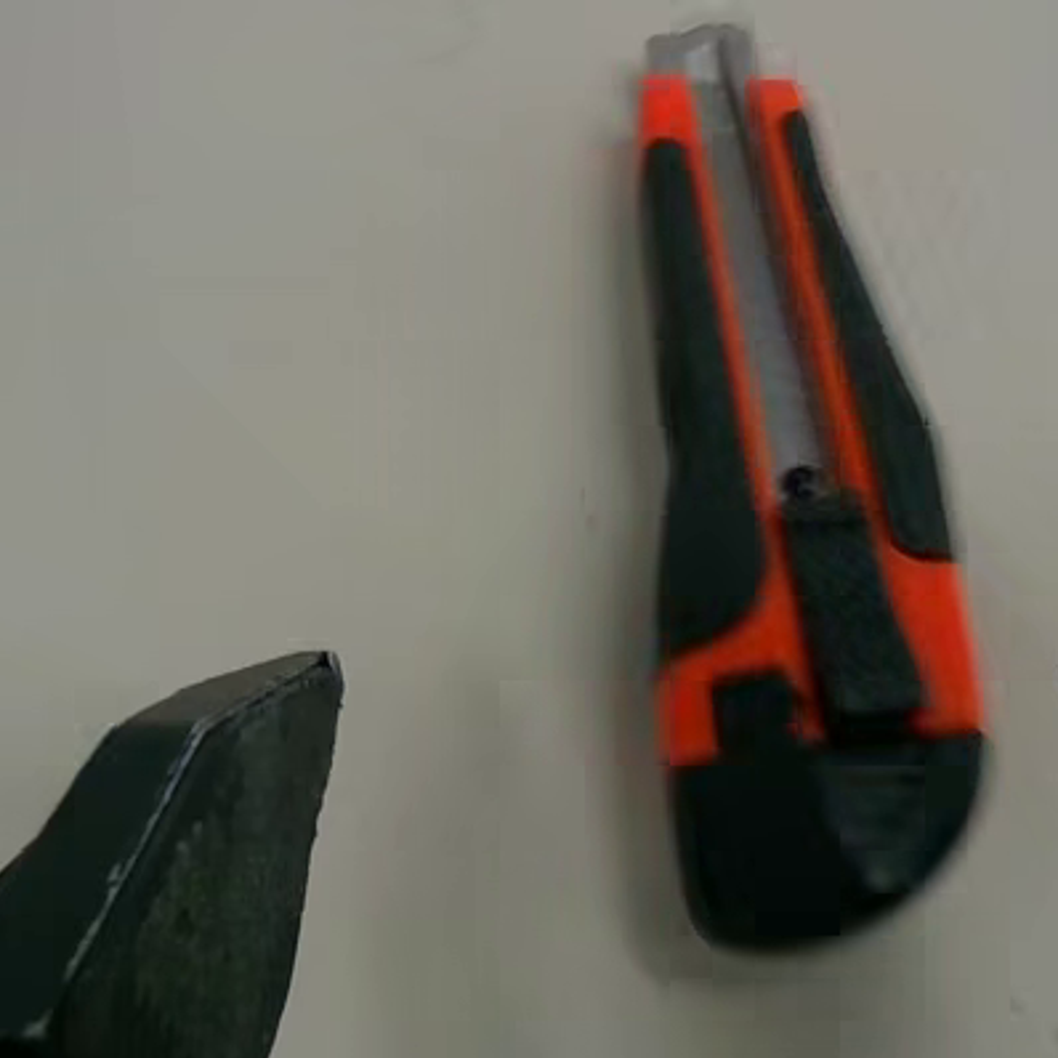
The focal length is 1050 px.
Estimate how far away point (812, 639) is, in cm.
12.4
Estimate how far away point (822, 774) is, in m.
0.117
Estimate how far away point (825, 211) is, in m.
0.167
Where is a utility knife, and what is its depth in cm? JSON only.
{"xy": [793, 612], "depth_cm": 12.6}
